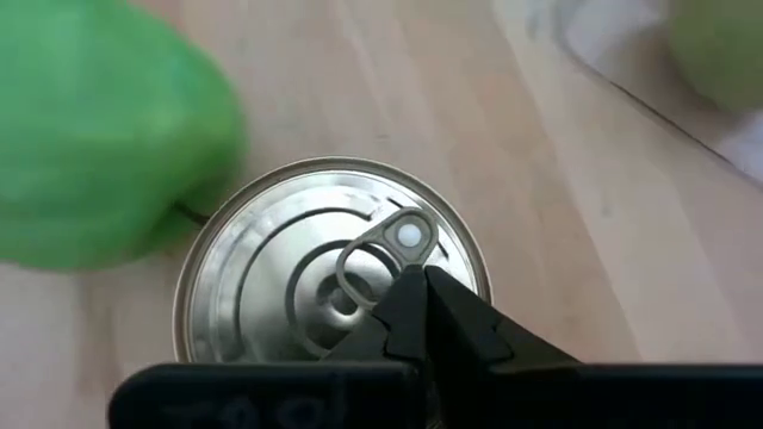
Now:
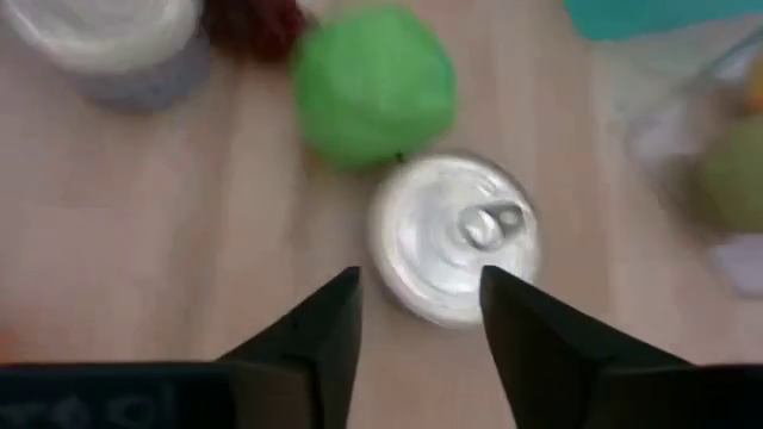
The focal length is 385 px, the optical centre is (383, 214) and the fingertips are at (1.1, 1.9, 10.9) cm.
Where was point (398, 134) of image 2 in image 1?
[143, 184]
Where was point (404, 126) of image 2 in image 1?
[142, 174]
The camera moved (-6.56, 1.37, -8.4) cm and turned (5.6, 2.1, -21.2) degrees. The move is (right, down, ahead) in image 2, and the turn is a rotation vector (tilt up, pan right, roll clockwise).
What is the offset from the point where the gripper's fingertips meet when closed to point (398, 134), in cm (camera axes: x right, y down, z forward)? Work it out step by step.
In image 1: (143, 184)
Lens distortion: small
Without the rotation = (143, 184) rotated by (-5.6, -2.1, 21.2) degrees = (147, 133)
Parallax in x = 147 − 398 = -251 px
Pixels from centre = 147 − 383 = -236 px
Depth = (focal length × move right − pixels from centre × move ahead) / parallax = (385 × (-6.56) − (-236) × (-8.4)) / (-251) = (-2525.6 − 1982.4) / (-251) = -4508 / (-251) = 18.0 cm
Right of the camera = (x − centre x) × depth / focal length = (398 − 383) × 18.0 / 385 = 0.7 cm
Down from the camera = (y − centre y) × depth / focal length = (134 − 214) × 18.0 / 385 = -3.7 cm
From the fingertips = (right, down, depth) − fingertips = (0.7, -3.7, 18.0) − (1.1, 1.9, 10.9) = (-0.4, -5.6, 7.1) cm
Between the fingers? no
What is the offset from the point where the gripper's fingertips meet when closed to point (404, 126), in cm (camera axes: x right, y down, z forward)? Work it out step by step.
In image 1: (142, 174)
Lens distortion: small
Without the rotation = (142, 174) rotated by (-5.6, -2.1, 21.2) degrees = (151, 123)
Parallax in x = 151 − 404 = -253 px
Pixels from centre = 151 − 383 = -232 px
Depth = (focal length × move right − pixels from centre × move ahead) / parallax = (385 × (-6.56) − (-232) × (-8.4)) / (-253) = (-2525.6 − 1948.8) / (-253) = -4474.4 / (-253) = 17.7 cm
Right of the camera = (x − centre x) × depth / focal length = (404 − 383) × 17.7 / 385 = 1.0 cm
Down from the camera = (y − centre y) × depth / focal length = (126 − 214) × 17.7 / 385 = -4.0 cm
From the fingertips = (right, down, depth) − fingertips = (1.0, -4.0, 17.7) − (1.1, 1.9, 10.9) = (-0.1, -5.9, 6.8) cm
Between the fingers? no
